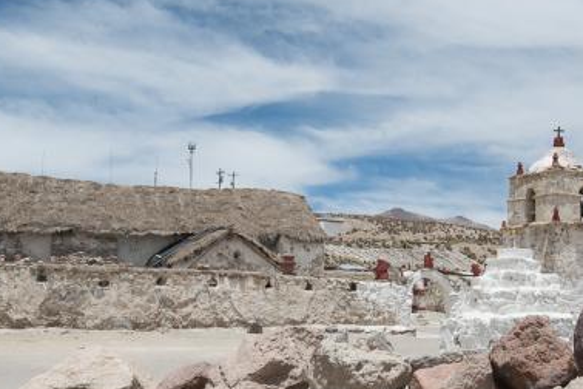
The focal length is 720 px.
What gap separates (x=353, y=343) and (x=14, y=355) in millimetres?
10973

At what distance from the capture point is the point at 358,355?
12.2 ft

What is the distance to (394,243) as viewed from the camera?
183 ft

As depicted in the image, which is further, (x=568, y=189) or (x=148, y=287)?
(x=568, y=189)

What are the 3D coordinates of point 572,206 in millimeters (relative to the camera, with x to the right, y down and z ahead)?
(11256, 494, 28971)

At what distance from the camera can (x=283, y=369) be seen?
409 cm

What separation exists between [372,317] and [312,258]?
882 centimetres

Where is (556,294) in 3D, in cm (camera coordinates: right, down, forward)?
(370, 140, 1002)

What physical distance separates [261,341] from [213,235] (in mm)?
20496

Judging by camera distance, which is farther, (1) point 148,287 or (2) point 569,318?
(1) point 148,287

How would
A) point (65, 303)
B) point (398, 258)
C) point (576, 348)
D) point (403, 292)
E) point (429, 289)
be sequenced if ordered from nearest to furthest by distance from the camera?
1. point (576, 348)
2. point (65, 303)
3. point (403, 292)
4. point (429, 289)
5. point (398, 258)

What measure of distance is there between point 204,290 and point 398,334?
16.1 feet

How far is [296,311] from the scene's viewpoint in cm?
1845

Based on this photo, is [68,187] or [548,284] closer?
[548,284]

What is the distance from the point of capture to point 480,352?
418 cm

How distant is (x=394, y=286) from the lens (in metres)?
20.0

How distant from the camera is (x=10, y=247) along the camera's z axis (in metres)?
24.5

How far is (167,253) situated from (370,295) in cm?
875

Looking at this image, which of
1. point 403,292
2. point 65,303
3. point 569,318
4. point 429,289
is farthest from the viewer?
point 429,289

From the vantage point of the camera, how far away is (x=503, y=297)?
32.8 ft

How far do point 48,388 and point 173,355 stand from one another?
30.4 ft

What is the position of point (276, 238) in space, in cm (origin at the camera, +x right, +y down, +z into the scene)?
(-56, 170, 2753)

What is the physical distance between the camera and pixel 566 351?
12.6 feet
